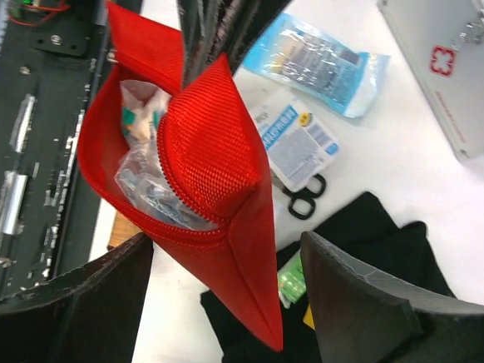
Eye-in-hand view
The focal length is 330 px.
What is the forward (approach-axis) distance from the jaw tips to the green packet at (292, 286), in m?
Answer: 0.068 m
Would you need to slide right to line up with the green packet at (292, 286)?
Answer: yes
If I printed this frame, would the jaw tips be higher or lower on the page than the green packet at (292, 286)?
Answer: higher
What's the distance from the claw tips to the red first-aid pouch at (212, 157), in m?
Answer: 0.057 m
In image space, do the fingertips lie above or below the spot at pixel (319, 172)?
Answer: below
